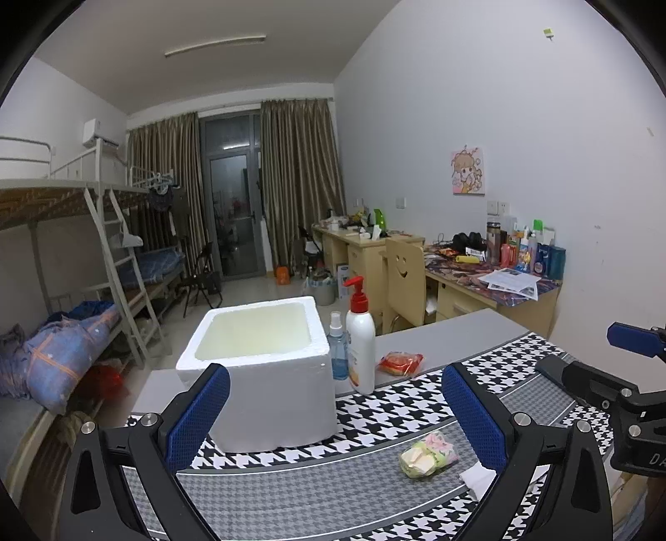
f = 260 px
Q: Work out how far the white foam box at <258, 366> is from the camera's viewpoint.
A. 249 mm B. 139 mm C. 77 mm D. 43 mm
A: A.
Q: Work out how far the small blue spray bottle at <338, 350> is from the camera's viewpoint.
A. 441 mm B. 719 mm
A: A.
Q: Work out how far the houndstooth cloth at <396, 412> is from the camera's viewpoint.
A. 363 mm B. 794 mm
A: A.
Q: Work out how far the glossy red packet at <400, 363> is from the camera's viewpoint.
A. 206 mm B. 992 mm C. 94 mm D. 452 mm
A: D.
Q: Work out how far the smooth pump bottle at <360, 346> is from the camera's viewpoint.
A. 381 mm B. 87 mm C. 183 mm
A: A.
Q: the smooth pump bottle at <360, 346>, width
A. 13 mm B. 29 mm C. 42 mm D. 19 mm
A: C.
